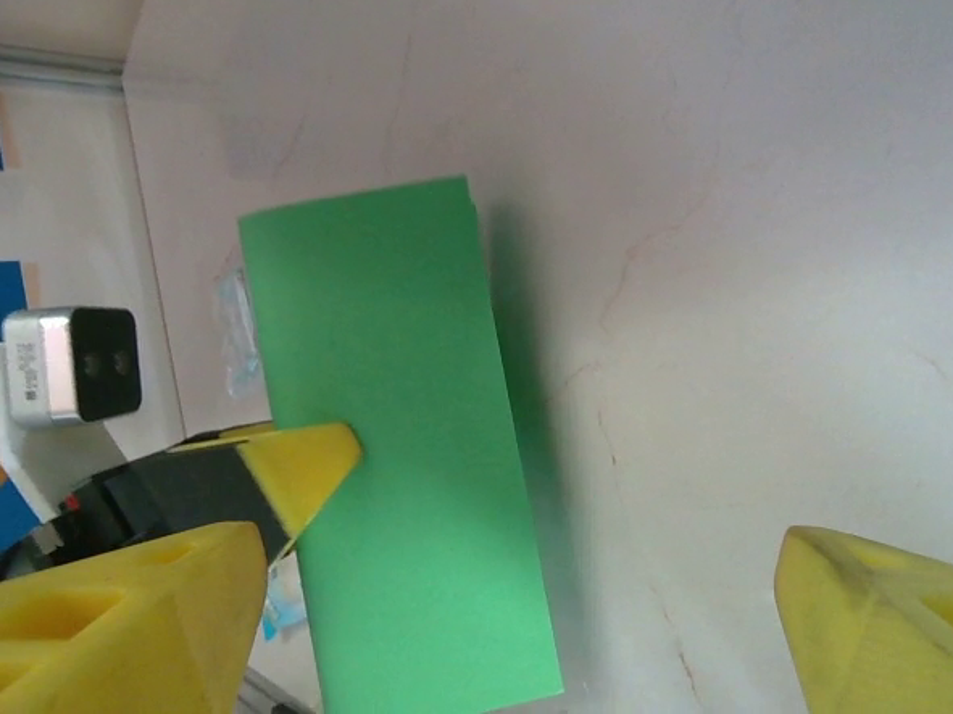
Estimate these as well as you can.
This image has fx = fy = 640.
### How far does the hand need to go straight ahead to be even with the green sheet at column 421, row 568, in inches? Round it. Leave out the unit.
4

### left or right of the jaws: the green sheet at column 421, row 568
left

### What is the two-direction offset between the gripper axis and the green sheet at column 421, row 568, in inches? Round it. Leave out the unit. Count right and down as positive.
-1, 4

